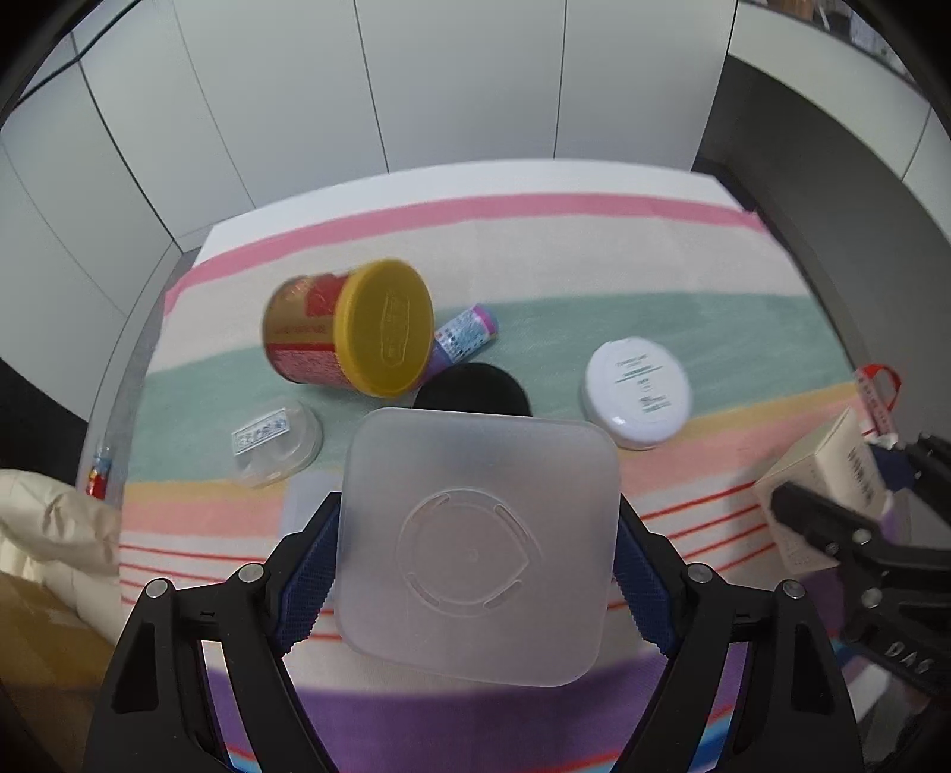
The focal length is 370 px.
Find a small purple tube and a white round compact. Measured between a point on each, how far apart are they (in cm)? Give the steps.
Small purple tube: at (464, 336), depth: about 17.2 cm
White round compact: at (639, 393), depth: about 15.7 cm
Gap in the image plane: about 8.6 cm
Depth gap = 17.2 - 15.7 = 1.5 cm
Distance = sqrt(gap in the image plane^2 + depth gap^2) = sqrt(8.6^2 + 1.5^2) = 8.7 cm
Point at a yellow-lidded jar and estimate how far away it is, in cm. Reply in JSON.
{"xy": [351, 330], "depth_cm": 12.1}
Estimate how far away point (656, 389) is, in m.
0.16
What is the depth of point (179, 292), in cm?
23.3
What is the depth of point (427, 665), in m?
0.09
